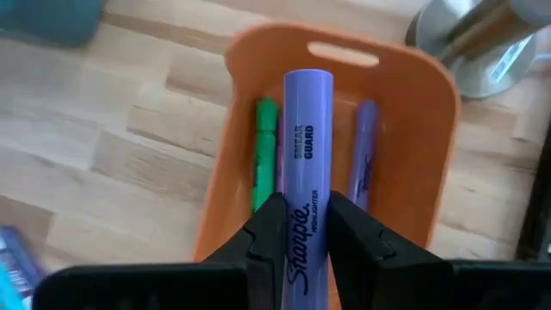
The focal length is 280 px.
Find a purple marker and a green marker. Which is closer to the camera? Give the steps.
Purple marker: at (308, 83), depth: about 9.0 cm
Green marker: at (267, 107), depth: about 22.9 cm
Compare the depths: 9.0 < 22.9
Closer: purple marker
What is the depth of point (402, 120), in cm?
21.1
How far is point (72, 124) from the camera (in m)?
0.254
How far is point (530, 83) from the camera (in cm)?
23.5
